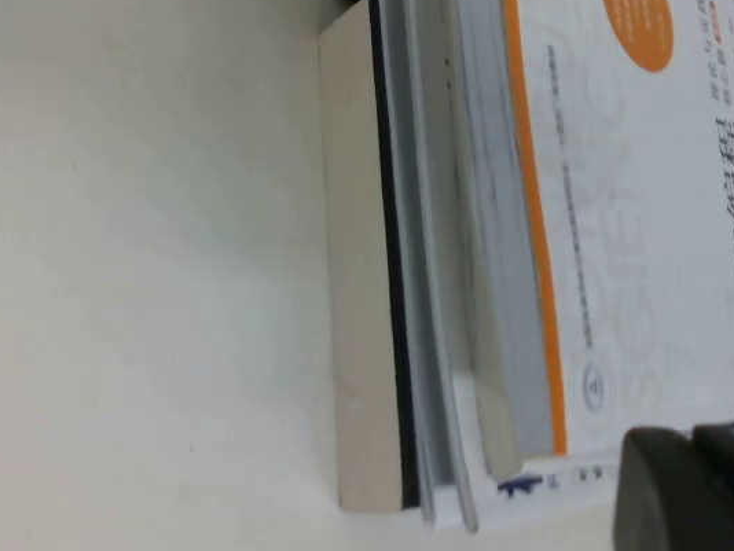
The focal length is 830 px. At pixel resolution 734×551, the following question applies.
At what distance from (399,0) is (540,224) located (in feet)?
0.334

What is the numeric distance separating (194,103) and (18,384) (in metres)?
0.125

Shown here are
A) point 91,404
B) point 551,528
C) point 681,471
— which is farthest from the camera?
point 551,528

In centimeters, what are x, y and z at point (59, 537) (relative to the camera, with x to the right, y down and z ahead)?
(-9.3, 7.9, 25.1)

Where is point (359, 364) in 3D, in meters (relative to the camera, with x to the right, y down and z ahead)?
(-0.003, 0.035, 0.320)

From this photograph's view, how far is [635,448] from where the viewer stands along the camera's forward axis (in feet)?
0.350

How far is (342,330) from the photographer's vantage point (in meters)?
0.330

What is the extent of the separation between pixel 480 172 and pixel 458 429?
9.0cm

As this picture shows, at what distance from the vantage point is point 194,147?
312 millimetres

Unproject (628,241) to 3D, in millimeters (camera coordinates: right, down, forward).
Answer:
(106, -14, 337)

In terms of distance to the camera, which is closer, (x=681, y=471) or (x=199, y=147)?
(x=681, y=471)

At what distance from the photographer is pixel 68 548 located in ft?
0.828

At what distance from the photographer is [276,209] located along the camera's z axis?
12.98 inches

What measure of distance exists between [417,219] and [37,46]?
0.473 ft

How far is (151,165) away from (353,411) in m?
0.120

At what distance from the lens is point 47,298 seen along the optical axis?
26.5 cm

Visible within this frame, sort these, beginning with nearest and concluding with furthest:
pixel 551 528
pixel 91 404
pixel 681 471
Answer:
pixel 681 471
pixel 91 404
pixel 551 528

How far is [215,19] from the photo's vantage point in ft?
1.105

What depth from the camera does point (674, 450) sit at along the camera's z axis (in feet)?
0.335

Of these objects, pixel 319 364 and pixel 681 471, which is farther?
pixel 319 364

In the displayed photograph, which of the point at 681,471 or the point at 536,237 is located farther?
the point at 536,237

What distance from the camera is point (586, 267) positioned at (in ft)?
1.026
